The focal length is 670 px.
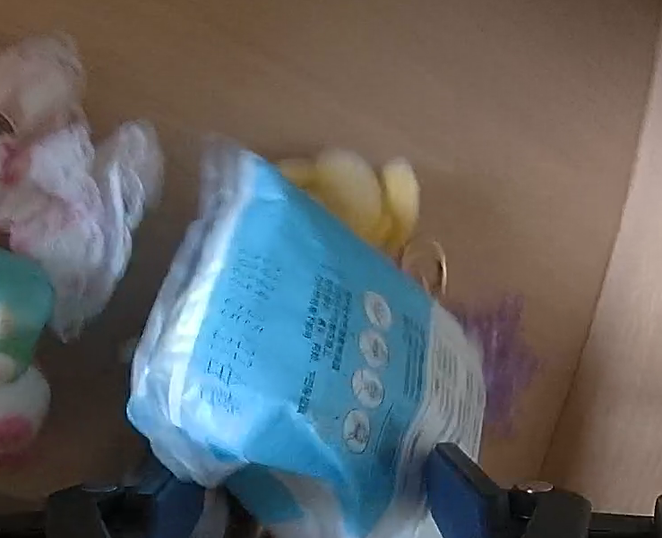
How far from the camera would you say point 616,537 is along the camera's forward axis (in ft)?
0.28

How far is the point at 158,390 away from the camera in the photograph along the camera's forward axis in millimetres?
107

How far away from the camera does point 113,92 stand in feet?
0.44

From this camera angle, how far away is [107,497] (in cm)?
9.3

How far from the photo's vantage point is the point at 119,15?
13.3cm

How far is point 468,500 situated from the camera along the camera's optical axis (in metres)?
0.10

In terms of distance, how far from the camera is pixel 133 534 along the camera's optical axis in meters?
0.09

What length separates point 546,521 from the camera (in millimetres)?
87

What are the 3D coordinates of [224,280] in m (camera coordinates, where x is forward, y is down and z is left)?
(0.112, 0.002, 0.018)

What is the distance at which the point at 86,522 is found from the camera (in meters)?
0.08
